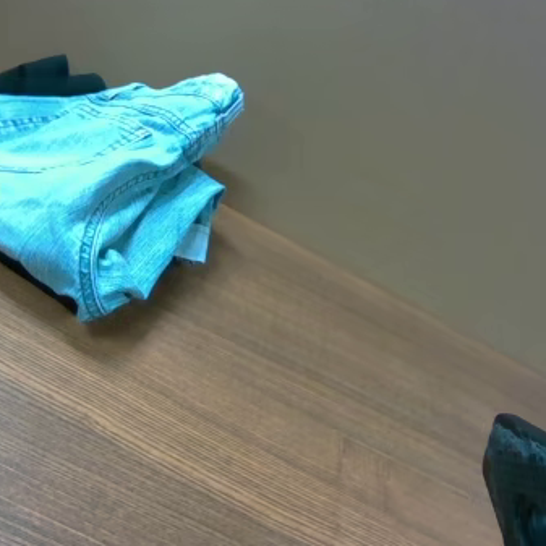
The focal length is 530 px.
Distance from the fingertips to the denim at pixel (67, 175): 30.8 cm.
